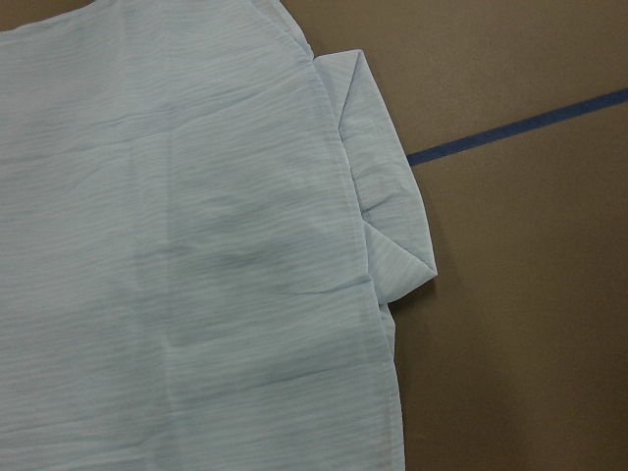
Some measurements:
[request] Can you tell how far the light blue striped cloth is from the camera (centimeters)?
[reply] 35.5 cm
